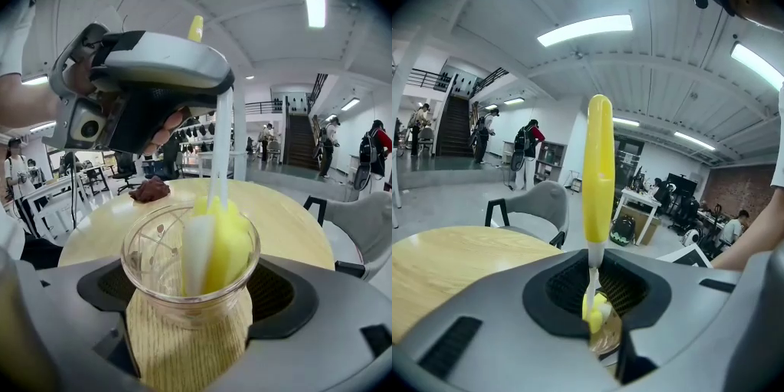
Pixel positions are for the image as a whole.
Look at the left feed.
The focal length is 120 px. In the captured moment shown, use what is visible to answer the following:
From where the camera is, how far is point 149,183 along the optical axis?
1.185 ft

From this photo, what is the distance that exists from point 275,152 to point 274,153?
0.04 meters

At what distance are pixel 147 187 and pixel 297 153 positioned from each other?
17.666ft

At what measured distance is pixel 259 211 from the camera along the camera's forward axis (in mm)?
250

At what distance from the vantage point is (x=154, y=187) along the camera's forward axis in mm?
343

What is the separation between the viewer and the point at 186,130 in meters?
2.89

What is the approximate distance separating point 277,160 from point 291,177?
1842 millimetres

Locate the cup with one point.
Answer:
(156,264)

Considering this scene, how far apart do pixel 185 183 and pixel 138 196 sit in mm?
209

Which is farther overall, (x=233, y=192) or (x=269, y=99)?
(x=269, y=99)

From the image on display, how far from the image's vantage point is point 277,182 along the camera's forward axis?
2.48 metres

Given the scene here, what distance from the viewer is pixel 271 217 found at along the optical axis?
0.22 metres

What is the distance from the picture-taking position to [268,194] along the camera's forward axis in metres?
0.33

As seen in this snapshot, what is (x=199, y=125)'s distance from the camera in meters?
2.58

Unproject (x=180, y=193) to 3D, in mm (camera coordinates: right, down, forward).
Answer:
(-49, -9, 381)

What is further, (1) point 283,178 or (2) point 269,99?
(2) point 269,99

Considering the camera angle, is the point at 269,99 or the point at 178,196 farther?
the point at 269,99

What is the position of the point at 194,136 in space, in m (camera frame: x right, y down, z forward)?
(-0.046, -1.549, 2.835)
